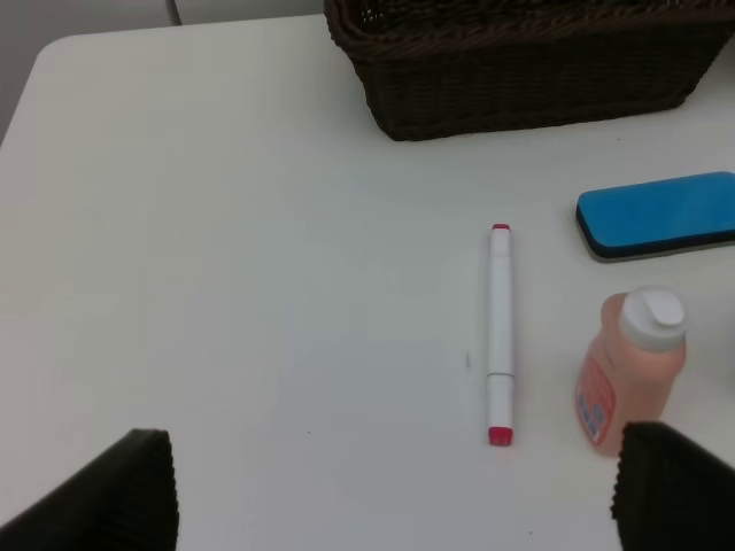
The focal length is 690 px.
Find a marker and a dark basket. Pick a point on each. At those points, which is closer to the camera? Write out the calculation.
Marker: at (501, 381), depth ~ 38.8 cm
Dark basket: at (448, 68), depth ~ 45.8 cm
Compare the depths: 38.8 < 45.8
Closer to the camera: marker
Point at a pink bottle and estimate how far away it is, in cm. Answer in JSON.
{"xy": [634, 361], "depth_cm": 30.6}
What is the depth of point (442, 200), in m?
0.493
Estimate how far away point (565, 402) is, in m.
0.390
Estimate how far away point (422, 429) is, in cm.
38.5
